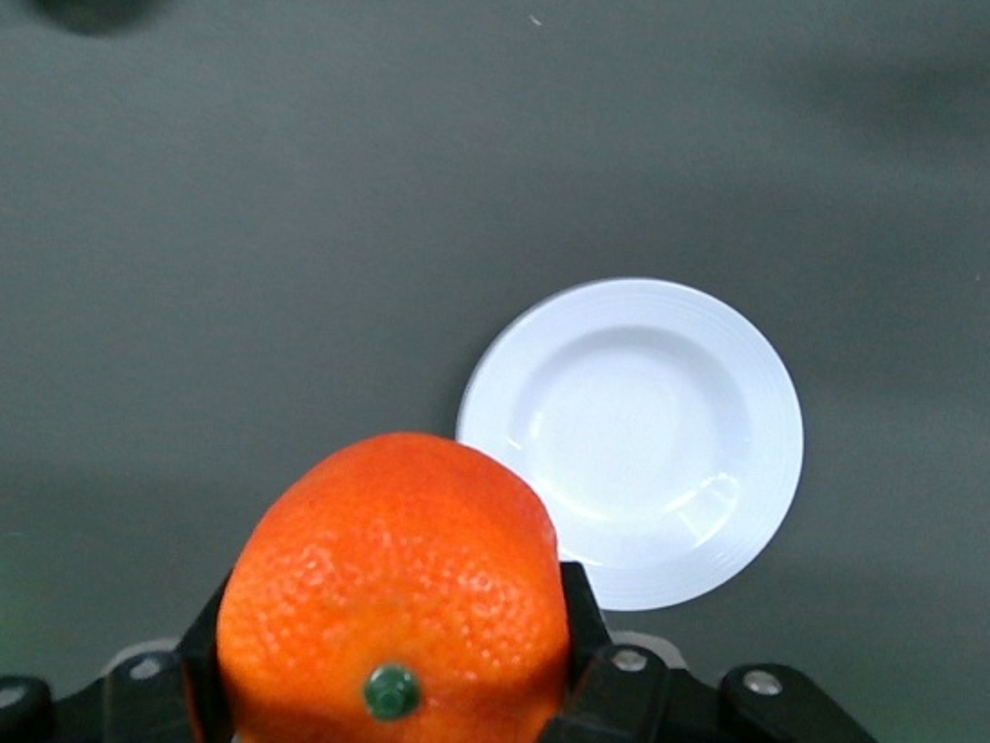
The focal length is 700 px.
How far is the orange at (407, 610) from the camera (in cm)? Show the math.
Physical size ≈ 6.0 cm
Edge pixels: (221, 610), (564, 610)
Size in pixels = 564 - 221 = 343 px
Distance = focal length × physical size / size in pixels = 700 × 6.0 / 343 = 12.2 cm
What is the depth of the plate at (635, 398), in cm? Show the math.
Physical size ≈ 22.2 cm
Edge pixels: (539, 304), (754, 555)
Size in pixels = √((754 - 539)² + (555 - 304)²) = 330 px
Distance = focal length × physical size / size in pixels = 700 × 22.2 / 330 = 47.1 cm
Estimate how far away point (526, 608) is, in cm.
11.8
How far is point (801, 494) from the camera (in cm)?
48.4
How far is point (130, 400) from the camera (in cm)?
49.8
